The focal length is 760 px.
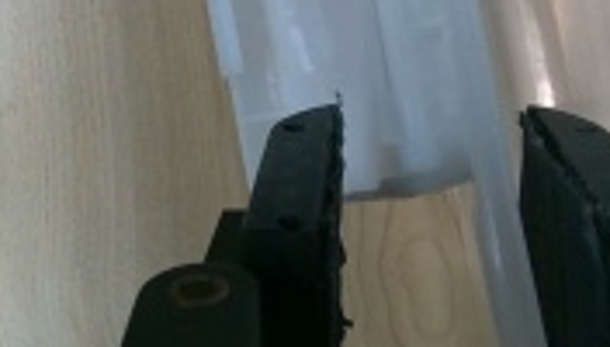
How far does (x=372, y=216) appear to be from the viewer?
182mm

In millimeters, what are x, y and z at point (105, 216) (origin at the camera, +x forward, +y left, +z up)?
(189, 48, -10)

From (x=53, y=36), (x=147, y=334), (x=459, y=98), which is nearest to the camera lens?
(x=147, y=334)

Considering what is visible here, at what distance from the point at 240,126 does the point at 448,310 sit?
6.6 centimetres

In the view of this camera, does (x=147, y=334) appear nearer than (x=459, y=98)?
Yes

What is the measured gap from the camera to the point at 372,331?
0.182m

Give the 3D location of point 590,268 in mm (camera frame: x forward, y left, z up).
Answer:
(77, -30, -10)

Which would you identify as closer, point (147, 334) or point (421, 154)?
point (147, 334)

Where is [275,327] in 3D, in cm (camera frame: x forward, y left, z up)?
(7.9, 0.3, -1.6)

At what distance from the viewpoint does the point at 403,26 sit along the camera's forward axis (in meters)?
0.093

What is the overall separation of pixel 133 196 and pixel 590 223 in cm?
13.2

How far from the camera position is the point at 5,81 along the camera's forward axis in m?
0.190

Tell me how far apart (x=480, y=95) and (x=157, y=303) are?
4.5 centimetres

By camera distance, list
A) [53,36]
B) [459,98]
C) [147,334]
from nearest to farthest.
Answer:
[147,334], [459,98], [53,36]

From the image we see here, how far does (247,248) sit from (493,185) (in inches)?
1.33

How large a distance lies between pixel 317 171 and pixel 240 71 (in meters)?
0.093

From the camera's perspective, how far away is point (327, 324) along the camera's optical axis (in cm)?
8.0

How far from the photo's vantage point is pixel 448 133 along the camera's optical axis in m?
0.093

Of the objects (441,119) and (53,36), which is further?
(53,36)

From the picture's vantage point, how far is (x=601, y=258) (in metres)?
0.075

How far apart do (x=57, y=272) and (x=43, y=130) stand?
0.035 meters

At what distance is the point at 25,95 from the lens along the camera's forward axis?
19.0 cm

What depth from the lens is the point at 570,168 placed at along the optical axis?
8.5 cm
